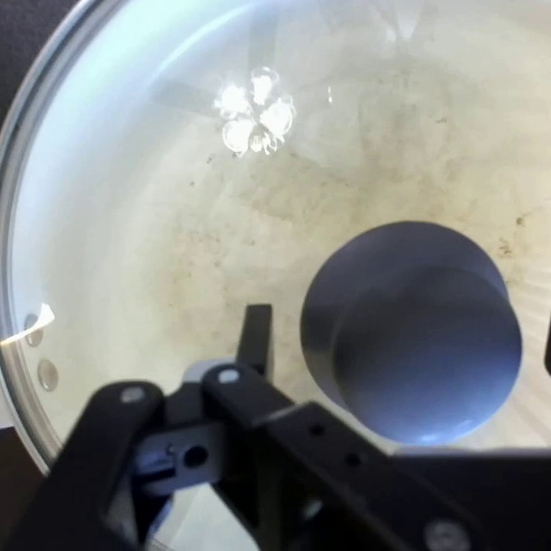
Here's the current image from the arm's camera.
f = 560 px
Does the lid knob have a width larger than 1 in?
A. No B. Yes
B. Yes
